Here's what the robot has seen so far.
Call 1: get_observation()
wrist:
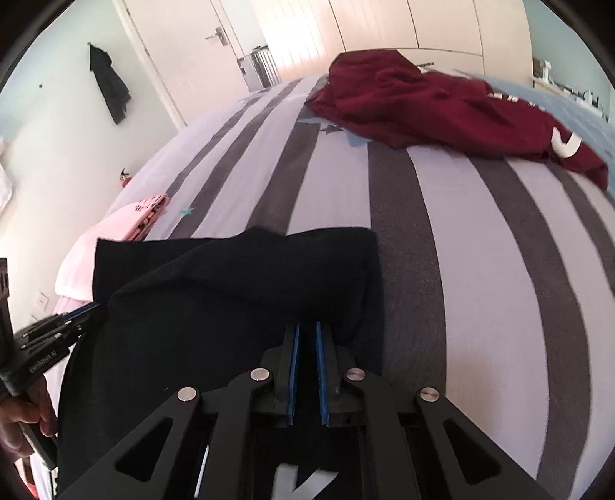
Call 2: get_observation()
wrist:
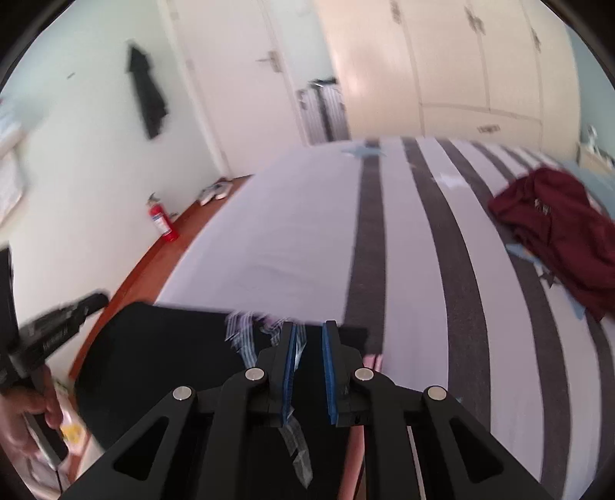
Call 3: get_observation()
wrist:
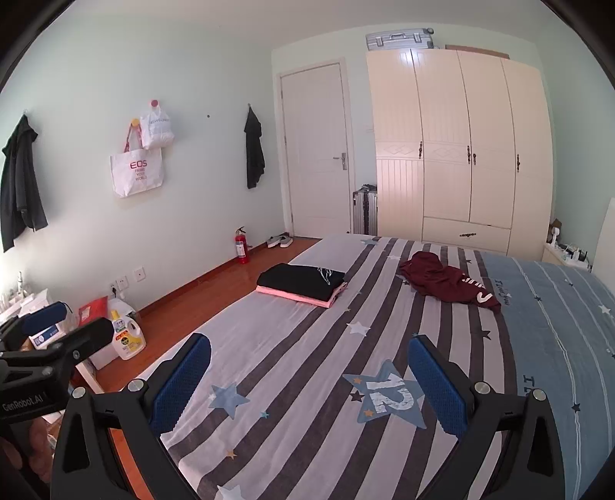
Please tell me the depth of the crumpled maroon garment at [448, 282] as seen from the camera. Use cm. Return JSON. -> {"result_cm": 75.8}
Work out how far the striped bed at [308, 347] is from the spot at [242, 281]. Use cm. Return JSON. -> {"result_cm": 149.7}
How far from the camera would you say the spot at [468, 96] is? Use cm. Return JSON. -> {"result_cm": 110.8}
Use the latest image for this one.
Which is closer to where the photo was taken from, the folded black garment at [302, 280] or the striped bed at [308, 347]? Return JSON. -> {"result": "striped bed"}
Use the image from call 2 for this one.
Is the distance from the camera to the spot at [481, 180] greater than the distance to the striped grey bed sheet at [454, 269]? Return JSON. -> {"result": true}
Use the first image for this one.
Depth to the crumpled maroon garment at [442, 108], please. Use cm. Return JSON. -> {"result_cm": 15.5}
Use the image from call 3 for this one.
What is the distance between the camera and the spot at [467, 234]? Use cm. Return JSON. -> {"result_cm": 155.1}
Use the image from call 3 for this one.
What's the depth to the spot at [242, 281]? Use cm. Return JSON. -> {"result_cm": 198.3}
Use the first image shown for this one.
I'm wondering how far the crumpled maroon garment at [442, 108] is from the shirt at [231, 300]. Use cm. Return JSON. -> {"result_cm": 23.5}
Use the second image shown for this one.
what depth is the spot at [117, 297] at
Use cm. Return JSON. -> {"result_cm": 110.3}
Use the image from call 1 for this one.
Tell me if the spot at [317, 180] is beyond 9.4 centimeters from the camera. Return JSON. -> {"result": true}
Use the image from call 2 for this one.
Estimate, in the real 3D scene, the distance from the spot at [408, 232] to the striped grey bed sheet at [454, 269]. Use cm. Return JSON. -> {"result_cm": 8.4}
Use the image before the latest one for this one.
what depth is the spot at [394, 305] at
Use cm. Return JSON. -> {"result_cm": 21.9}
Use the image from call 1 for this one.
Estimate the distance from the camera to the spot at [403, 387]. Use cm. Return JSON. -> {"result_cm": 8.8}
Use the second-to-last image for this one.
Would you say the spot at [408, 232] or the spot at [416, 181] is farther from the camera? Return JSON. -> {"result": "spot at [416, 181]"}
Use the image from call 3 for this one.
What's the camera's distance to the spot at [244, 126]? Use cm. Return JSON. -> {"result_cm": 209.5}
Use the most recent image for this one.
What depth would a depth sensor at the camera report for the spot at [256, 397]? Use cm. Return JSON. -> {"result_cm": 45.3}
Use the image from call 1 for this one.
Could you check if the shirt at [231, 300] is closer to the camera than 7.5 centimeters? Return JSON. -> {"result": false}
